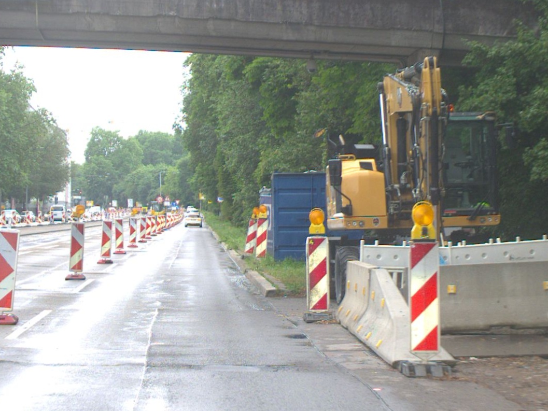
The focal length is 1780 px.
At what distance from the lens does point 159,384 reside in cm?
1546

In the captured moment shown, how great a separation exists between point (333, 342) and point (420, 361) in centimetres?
386

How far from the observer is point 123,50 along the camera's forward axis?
3654 cm

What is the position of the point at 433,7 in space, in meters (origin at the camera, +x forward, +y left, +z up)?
(33.47, -2.98, 3.68)

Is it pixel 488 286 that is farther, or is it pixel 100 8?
pixel 100 8

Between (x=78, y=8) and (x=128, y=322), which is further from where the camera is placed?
(x=78, y=8)

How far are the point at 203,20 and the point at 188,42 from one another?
6.29 ft

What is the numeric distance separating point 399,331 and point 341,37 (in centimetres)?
1542

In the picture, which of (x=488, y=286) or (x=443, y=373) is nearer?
(x=443, y=373)

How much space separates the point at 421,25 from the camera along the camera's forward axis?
33.4 metres

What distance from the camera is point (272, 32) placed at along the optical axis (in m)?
33.4

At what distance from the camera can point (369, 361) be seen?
698 inches

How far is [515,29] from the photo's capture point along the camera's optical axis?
33492 millimetres

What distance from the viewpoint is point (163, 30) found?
33423 millimetres

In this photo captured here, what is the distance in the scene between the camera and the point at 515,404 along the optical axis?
14.3m

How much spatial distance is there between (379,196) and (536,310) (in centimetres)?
795

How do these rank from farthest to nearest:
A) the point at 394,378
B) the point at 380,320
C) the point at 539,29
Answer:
the point at 539,29 → the point at 380,320 → the point at 394,378

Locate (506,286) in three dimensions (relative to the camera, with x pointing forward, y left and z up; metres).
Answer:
(21.72, -2.82, -0.98)

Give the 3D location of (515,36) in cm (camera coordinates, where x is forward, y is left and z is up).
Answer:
(3357, -451, 315)

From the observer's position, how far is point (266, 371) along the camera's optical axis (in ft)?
54.7

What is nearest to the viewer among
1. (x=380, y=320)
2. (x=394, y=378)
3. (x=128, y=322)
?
(x=394, y=378)

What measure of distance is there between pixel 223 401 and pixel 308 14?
19828 mm

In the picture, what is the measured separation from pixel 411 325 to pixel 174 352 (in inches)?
98.1
